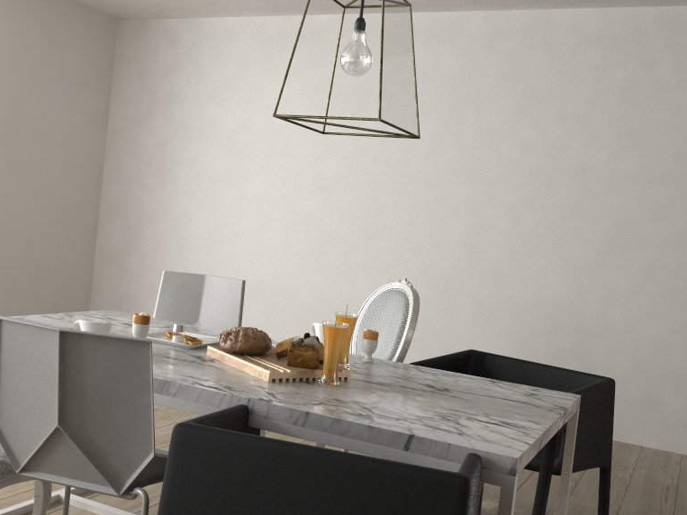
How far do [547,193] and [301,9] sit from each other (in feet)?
6.44

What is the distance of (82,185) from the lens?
227 inches

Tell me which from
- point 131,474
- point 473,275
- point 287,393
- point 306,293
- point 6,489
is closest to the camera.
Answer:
point 131,474

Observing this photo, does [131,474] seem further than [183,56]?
No

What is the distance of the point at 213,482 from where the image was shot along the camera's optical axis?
1.47 m

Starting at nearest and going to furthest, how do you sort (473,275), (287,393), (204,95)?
(287,393) → (473,275) → (204,95)

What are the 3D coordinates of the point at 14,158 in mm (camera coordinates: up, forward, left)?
(653, 5159, 2155)

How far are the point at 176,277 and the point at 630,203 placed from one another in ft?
8.34

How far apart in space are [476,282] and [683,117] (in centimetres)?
143

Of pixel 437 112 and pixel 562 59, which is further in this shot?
pixel 437 112

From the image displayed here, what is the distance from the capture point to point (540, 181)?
4621mm

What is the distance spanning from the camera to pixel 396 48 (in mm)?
2097

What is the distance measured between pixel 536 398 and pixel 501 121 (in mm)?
2781

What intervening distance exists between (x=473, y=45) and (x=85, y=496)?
339 cm

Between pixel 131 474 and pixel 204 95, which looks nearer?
pixel 131 474

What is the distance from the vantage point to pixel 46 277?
5532 millimetres

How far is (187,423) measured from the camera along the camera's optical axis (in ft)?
4.96

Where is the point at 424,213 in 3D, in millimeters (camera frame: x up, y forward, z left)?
(267, 4906, -495)

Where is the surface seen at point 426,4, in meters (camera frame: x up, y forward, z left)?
(1.50, 4.76, -0.49)

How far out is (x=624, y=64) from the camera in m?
4.45

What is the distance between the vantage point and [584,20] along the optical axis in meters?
4.54

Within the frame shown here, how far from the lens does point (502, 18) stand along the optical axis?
186 inches

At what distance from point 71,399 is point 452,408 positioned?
2.98 ft
